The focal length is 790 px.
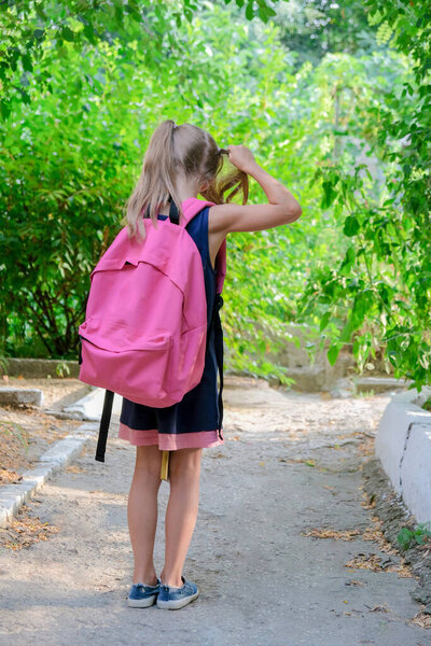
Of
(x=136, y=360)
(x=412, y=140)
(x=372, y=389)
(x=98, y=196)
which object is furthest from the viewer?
(x=372, y=389)

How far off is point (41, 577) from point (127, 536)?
652 millimetres

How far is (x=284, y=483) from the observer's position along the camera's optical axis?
4715mm

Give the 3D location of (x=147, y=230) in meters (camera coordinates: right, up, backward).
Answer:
(-0.23, 0.30, -2.60)

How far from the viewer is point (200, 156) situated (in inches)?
106

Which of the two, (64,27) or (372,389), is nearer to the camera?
(64,27)

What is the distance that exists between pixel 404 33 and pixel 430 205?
3.24 ft

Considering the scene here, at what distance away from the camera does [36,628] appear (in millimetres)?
2393

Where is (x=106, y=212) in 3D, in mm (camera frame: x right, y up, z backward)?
(-1030, 1040, -7441)

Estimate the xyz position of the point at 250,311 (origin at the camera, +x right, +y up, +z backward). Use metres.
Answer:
(0.35, 0.11, -7.98)

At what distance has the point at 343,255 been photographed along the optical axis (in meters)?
11.6

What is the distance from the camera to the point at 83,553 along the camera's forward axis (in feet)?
10.4

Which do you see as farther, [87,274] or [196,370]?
[87,274]

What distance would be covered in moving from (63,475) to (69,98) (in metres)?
4.25

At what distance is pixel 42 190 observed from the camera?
23.2 ft

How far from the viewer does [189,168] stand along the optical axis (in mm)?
2697

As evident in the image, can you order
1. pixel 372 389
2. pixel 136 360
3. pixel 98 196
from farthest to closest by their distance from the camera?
pixel 372 389 > pixel 98 196 > pixel 136 360

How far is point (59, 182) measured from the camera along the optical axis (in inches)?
289

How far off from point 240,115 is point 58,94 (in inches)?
75.0

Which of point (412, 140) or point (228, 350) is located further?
point (228, 350)

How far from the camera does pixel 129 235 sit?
8.54ft

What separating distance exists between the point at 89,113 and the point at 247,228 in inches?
211

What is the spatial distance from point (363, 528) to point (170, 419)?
1.65 m
